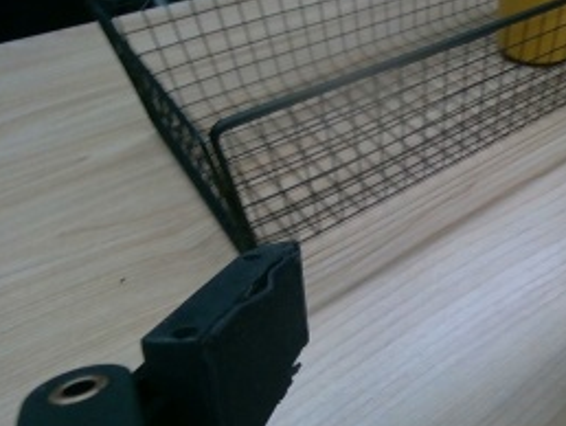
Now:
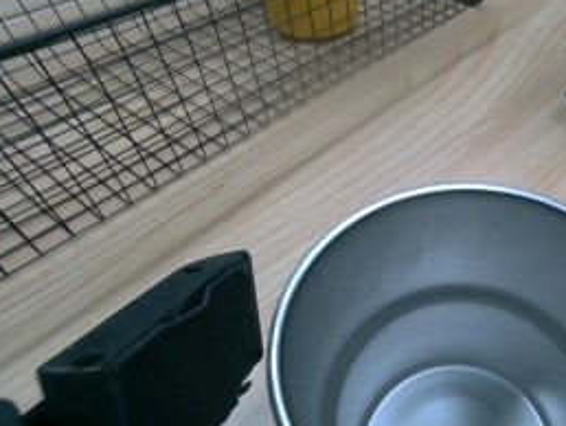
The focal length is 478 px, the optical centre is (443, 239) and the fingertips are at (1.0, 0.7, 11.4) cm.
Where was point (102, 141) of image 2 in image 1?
[370, 133]
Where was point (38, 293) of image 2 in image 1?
[341, 251]
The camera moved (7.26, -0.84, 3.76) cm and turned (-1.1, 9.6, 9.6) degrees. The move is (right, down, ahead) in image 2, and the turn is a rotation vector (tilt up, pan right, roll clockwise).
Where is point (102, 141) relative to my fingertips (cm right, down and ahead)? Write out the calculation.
Same point in image 1: (370, 133)
Lens distortion: small
Corrected for the turn = (370, 133) rotated by (1.1, -9.6, -9.6) degrees = (266, 140)
Disparity in x = 266 - 102 = 164 px
Pixels from centre = 266 - 443 = -177 px
Depth = (focal length * move right - pixels from centre * move ahead) / disparity = (478 * 7.26 - (-177) * 3.76) / 164 = (3470.28 - (-665.52)) / 164 = 4135.8 / 164 = 25.2 cm
Right of the camera ~ -18.2 cm
Down from the camera ~ -5.2 cm
From the fingertips = (right, down, depth) - fingertips = (-18.2, -5.2, 25.2) - (1.0, 0.7, 11.4) = (-19.2, -5.9, 13.8) cm
Would the fingertips close on that exact spot? no
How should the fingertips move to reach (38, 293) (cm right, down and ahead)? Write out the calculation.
Same point in image 1: (341, 251)
Lens distortion: small
Corrected for the turn = (341, 251) rotated by (1.1, -9.6, -9.6) degrees = (257, 267)
Disparity in x = 257 - 38 = 219 px
Pixels from centre = 257 - 443 = -186 px
Depth = (focal length * move right - pixels from centre * move ahead) / disparity = (478 * 7.26 - (-186) * 3.76) / 219 = (3470.28 - (-699.36)) / 219 = 4169.64 / 219 = 19.0 cm
Right of the camera ~ -16.3 cm
Down from the camera ~ 2.1 cm
From the fingertips = (right, down, depth) - fingertips = (-16.3, 2.1, 19.0) - (1.0, 0.7, 11.4) = (-17.3, 1.4, 7.6) cm
Would the fingertips close on that exact spot? no
